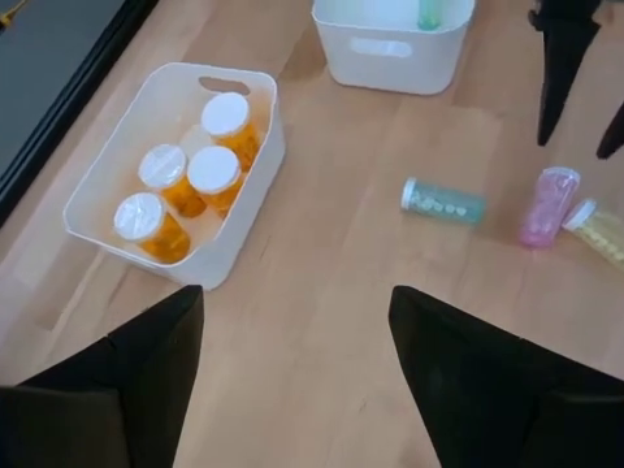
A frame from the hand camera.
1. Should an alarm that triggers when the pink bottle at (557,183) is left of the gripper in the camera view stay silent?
yes
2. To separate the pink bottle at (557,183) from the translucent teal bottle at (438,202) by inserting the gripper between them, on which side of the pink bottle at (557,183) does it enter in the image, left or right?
left
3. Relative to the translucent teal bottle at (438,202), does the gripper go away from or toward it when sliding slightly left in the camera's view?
away from
